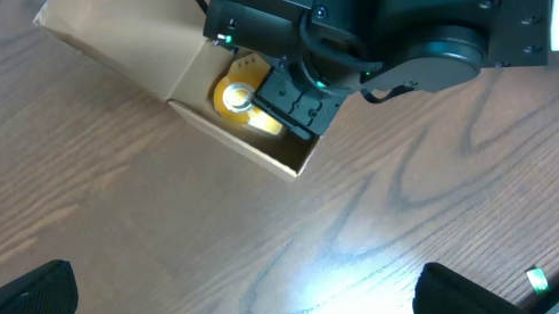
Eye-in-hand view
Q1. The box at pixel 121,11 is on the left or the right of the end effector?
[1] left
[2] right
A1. [1]

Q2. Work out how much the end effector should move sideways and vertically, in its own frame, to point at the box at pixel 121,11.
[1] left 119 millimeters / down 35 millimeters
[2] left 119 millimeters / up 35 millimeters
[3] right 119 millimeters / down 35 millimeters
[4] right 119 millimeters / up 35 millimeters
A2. [2]

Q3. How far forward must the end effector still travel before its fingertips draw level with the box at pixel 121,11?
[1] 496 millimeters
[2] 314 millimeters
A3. [2]

